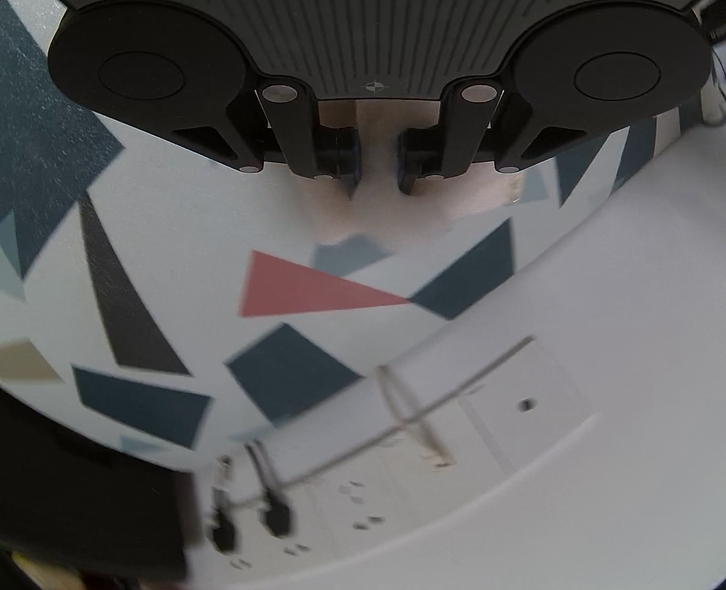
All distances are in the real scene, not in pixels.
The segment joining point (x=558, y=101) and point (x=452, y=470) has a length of 11 inches.
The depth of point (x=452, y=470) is 10 inches.
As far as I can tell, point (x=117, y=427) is 9 inches from the camera.
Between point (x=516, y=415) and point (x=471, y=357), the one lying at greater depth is point (x=471, y=357).
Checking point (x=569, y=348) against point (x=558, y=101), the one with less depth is point (x=558, y=101).
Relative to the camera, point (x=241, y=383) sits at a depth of 10 inches.
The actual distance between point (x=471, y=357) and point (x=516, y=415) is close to 3 inches.
